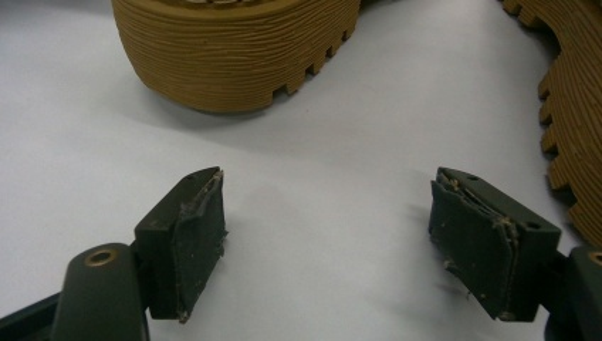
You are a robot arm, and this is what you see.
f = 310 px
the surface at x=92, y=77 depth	15.2cm
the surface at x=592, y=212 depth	10.0cm
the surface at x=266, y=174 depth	11.9cm
